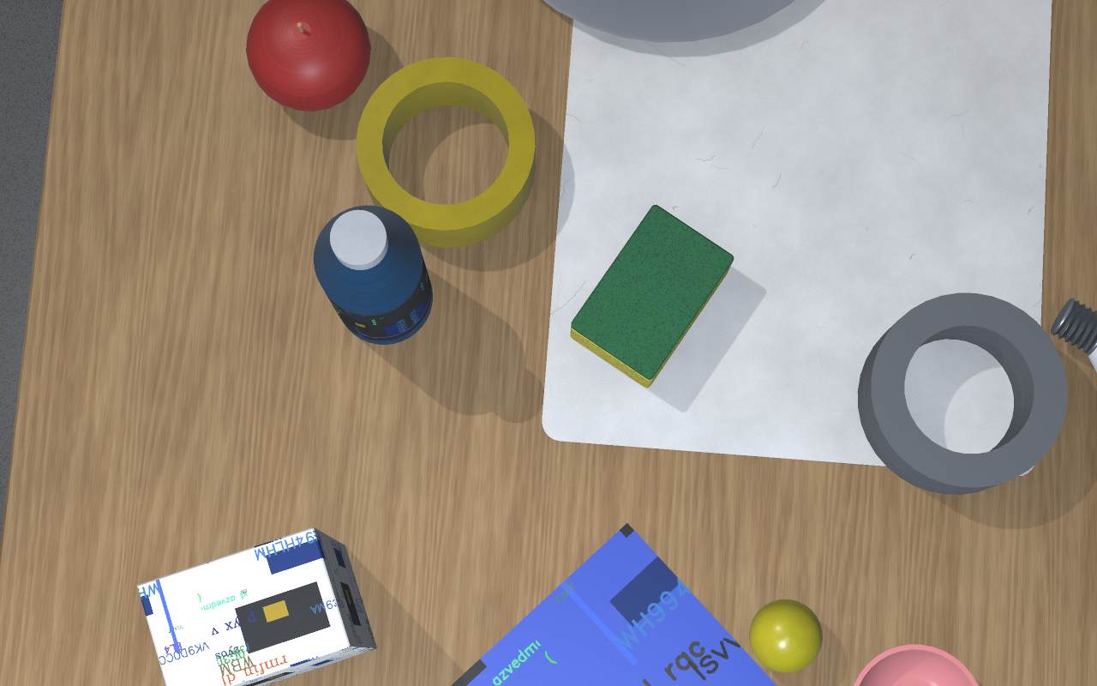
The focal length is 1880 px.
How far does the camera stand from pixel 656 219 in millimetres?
1122

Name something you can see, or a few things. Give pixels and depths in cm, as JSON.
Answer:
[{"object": "box", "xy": [258, 614], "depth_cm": 96.7}, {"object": "ball", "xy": [785, 635], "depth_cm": 108.0}]

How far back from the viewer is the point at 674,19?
1.170 m

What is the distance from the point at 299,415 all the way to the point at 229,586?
0.193m

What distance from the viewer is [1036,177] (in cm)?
116.9

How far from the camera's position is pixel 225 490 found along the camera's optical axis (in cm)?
113.6

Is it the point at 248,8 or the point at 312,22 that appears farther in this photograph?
the point at 248,8

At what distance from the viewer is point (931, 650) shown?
43.10 inches

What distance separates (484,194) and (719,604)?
28.3 centimetres

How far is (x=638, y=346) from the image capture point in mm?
1110

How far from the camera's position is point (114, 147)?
3.844 feet

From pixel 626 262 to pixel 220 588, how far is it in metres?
0.315

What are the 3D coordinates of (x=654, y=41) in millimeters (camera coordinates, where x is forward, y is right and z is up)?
(1165, 66, 187)

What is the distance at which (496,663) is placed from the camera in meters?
1.110

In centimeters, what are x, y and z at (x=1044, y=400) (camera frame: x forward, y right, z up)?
(109.7, 29.0, -3.3)

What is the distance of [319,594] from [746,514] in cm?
29.1

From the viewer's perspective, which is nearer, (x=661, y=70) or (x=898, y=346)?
(x=898, y=346)
